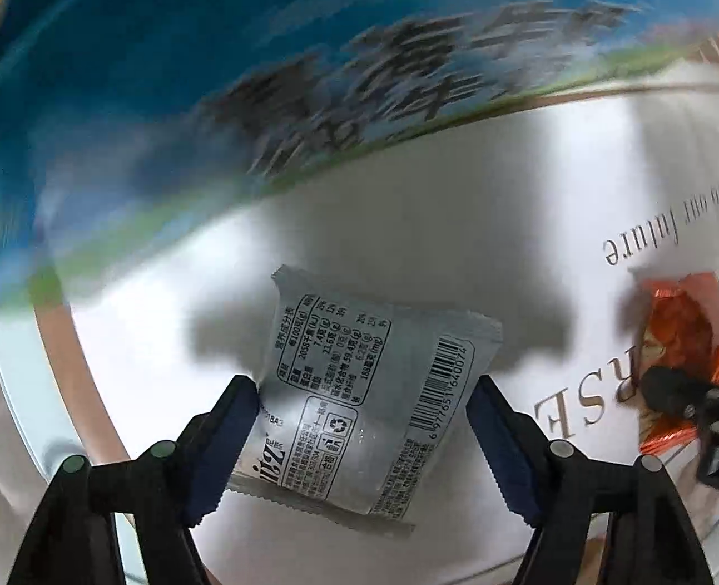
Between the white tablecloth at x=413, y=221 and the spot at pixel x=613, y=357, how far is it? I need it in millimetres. 121 mm
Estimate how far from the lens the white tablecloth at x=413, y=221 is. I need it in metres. 0.128 m
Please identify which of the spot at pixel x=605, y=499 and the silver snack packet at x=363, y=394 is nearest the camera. the spot at pixel x=605, y=499
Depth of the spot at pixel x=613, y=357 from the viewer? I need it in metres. 0.133 m
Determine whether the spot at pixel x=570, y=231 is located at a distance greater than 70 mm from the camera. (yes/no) yes
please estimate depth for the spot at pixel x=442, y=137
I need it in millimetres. 126 mm
